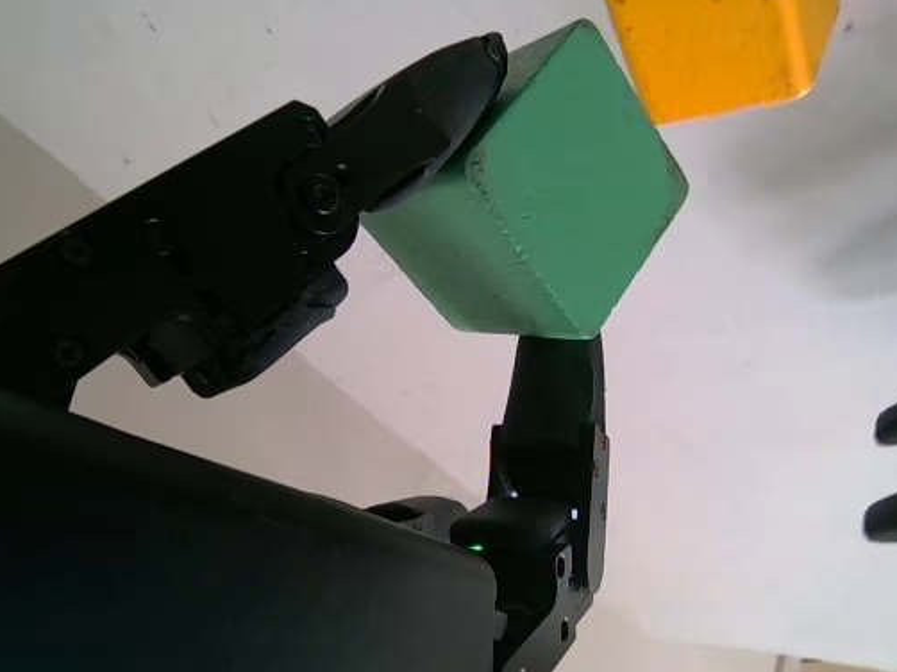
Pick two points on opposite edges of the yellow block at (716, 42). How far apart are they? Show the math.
Physical span ≈ 5.6 cm
Opposite edges: (619, 42), (828, 42)
Span in the image = 828 - 619 = 209 px
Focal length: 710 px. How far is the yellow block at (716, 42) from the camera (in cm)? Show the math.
Depth = focal length × physical span / span in the image = 710 × 5.6 / 209 = 19.0 cm
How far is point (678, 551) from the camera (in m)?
0.636
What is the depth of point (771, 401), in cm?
43.0
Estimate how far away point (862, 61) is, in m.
0.261
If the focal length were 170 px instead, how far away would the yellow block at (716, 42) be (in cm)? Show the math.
Depth = focal length × physical span / span in the image = 170 × 5.6 / 209 = 4.6 cm
